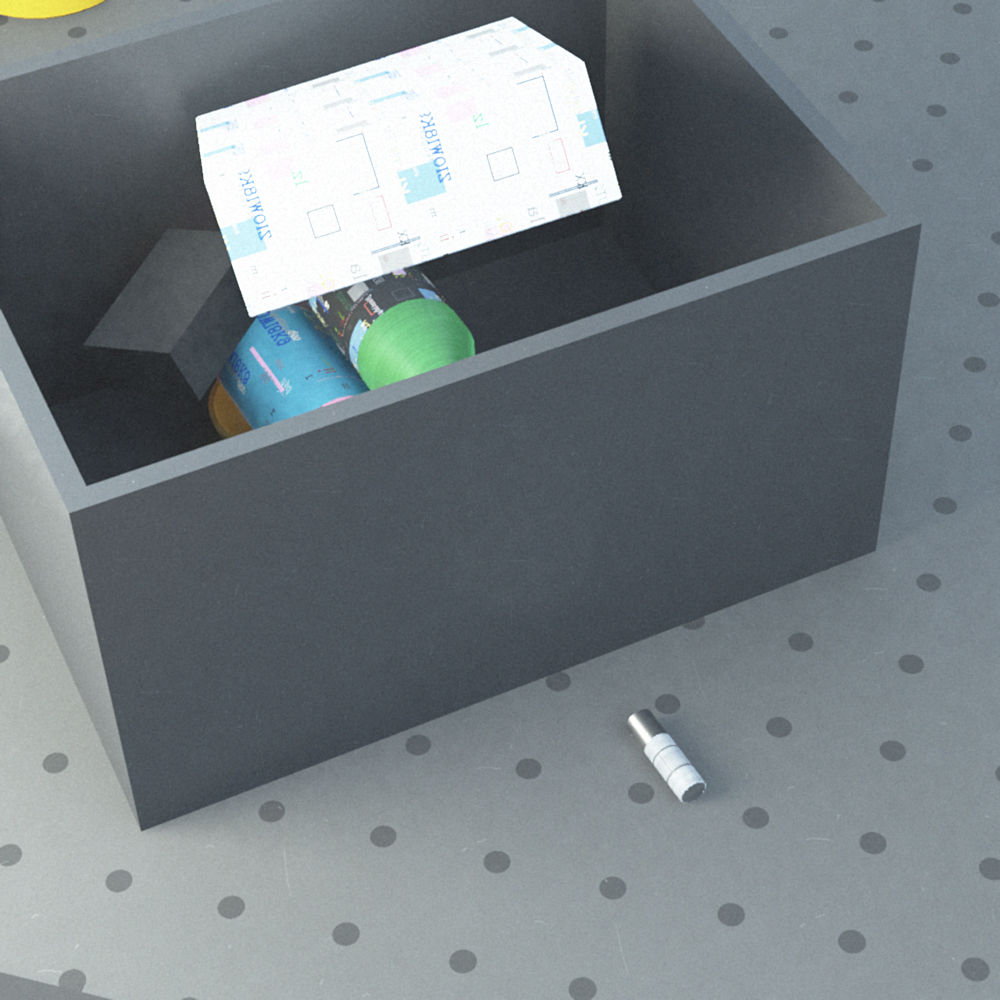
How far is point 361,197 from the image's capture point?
3.352 feet

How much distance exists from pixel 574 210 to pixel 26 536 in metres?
0.324

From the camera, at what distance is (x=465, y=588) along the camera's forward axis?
109.9cm

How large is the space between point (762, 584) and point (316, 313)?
0.264 metres

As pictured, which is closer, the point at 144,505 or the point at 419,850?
the point at 144,505

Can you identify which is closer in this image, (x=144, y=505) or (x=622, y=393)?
(x=144, y=505)

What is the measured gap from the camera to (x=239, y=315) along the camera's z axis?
1.208 meters

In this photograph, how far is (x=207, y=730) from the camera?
1087 millimetres

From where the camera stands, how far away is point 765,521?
1166mm

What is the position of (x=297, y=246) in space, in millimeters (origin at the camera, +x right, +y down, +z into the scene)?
(-87, -109, 1024)

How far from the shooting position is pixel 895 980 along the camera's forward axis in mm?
1052

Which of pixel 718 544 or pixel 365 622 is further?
pixel 718 544

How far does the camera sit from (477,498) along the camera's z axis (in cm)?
106.0

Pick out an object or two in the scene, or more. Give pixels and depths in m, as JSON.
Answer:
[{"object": "block", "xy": [173, 319], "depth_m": 1.185}]

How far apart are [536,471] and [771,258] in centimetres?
14.1

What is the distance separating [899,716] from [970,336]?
0.277 metres

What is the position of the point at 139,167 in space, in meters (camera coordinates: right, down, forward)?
(-0.185, -0.171, 1.224)

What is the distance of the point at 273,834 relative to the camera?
3.652 feet
